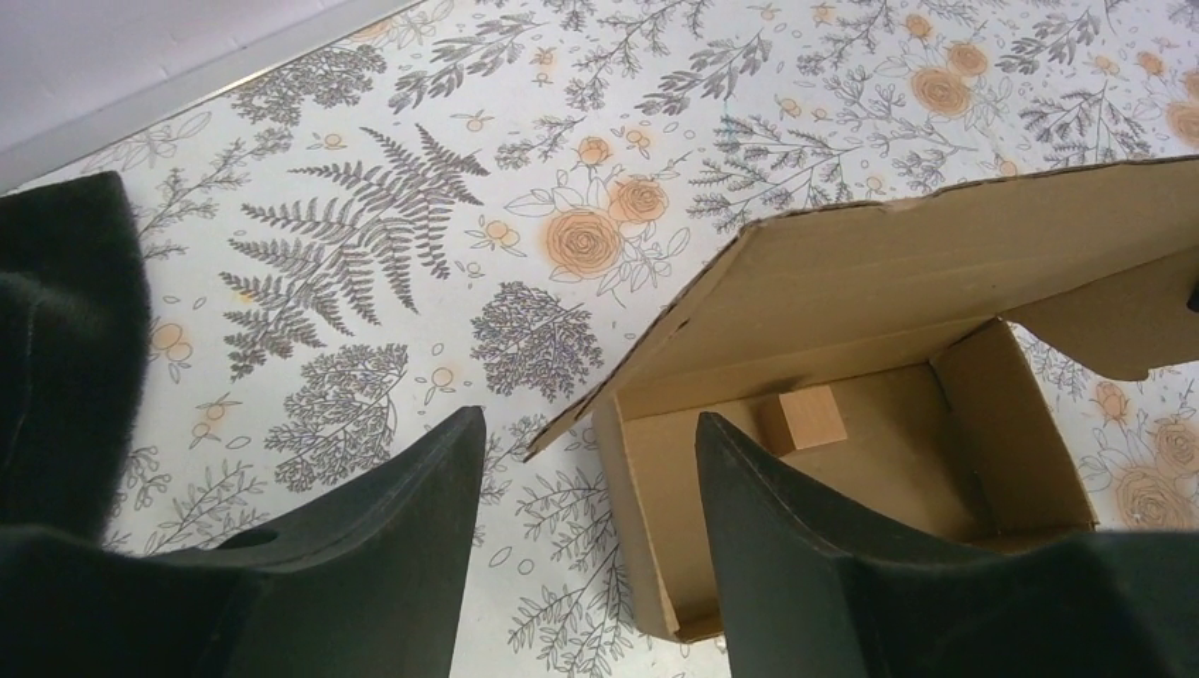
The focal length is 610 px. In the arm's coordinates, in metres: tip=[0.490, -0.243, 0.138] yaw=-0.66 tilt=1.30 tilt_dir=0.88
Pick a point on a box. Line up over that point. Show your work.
Box: pixel (860, 297)
Going straight down, the gripper lands at: (560, 508)
Gap right in the image ≈ 0.072 m
Gap up in the image ≈ 0.036 m
Image right, in the arm's axes = (cos(yaw), sin(yaw)) = (cos(-0.66), sin(-0.66)) = (0.790, -0.613)
Image up, in the arm's axes = (-sin(yaw), cos(yaw)) = (0.613, 0.790)
Move = gap right × image right + gap up × image up = 0.072 × (0.790, -0.613) + 0.036 × (0.613, 0.790) = (0.079, -0.016) m
New position = tip + move = (0.490, -0.243) + (0.079, -0.016) = (0.569, -0.259) m
Distance to move = √(0.079² + (-0.016)²) = 0.081 m
Already lined up (within 0.02 m)? 0.081 ≥ 0.02, so no
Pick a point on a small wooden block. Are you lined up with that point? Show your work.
Small wooden block: pixel (800, 417)
Going straight down, the gripper lands at: (560, 508)
Gap right in the image ≈ 0.102 m
Gap up in the image ≈ 0.037 m
Image right, in the arm's axes = (cos(yaw), sin(yaw)) = (cos(-0.66), sin(-0.66)) = (0.790, -0.613)
Image up, in the arm's axes = (-sin(yaw), cos(yaw)) = (0.613, 0.790)
Move = gap right × image right + gap up × image up = 0.102 × (0.790, -0.613) + 0.037 × (0.613, 0.790) = (0.103, -0.033) m
New position = tip + move = (0.490, -0.243) + (0.103, -0.033) = (0.593, -0.276) m
Distance to move = √(0.103² + (-0.033)²) = 0.108 m
Lined up (within 0.02 m)? 0.108 ≥ 0.02, so no
